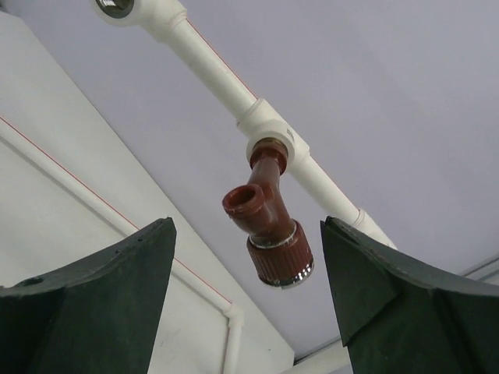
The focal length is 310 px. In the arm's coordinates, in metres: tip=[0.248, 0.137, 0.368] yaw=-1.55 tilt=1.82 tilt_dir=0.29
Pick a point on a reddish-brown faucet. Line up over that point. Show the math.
Reddish-brown faucet: pixel (277, 245)
Going straight down, the gripper lands at: (247, 227)
Gap right in the image ≈ 0.026 m
Gap up in the image ≈ 0.011 m, after correcting for the viewing angle (in raw pixels, the point is below the landing spot)
Image right, in the arm's axes = (cos(yaw), sin(yaw)) = (cos(-1.55), sin(-1.55)) = (0.021, -1.000)
Image up, in the arm's axes = (-sin(yaw), cos(yaw)) = (1.000, 0.021)
Move = gap right × image right + gap up × image up = 0.026 × (0.021, -1.000) + 0.011 × (1.000, 0.021) = (0.012, -0.026) m
New position = tip + move = (0.248, 0.137) + (0.012, -0.026) = (0.260, 0.111) m
Length of the move = √(0.012² + (-0.026)²) = 0.029 m
Lined up before the move (within 0.02 m)? 0.029 ≥ 0.02, so no
